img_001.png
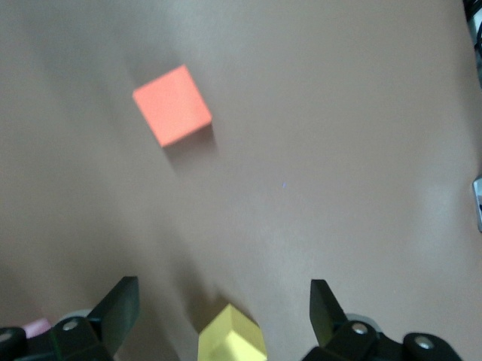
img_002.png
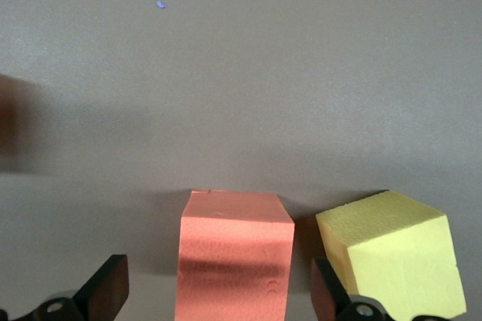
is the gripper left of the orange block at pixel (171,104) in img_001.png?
Nope

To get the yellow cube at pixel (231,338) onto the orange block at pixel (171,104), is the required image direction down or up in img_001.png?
Up

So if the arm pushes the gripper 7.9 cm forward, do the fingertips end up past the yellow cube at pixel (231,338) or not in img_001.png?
Nope

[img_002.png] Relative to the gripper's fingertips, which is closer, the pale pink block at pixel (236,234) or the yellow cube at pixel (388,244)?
The pale pink block

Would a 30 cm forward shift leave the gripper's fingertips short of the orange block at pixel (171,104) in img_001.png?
Nope

